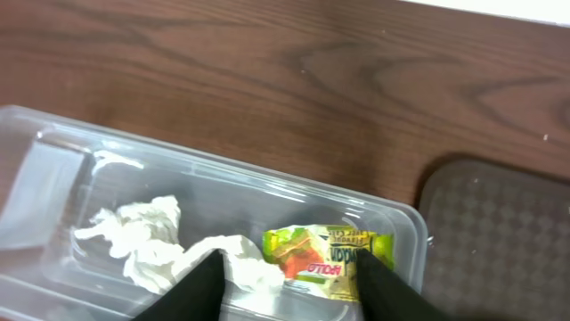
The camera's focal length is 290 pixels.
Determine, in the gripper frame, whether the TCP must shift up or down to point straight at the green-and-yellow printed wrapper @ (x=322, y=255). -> Down.
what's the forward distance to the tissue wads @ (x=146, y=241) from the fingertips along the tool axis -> About 4.6 in.
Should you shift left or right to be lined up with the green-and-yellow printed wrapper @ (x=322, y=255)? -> Right.
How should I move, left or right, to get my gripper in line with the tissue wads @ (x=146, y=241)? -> Left.
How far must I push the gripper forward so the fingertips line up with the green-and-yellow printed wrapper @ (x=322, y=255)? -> About 4.2 in.
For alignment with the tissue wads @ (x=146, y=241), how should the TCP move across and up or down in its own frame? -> Left 4.7 in, down 3.8 in.
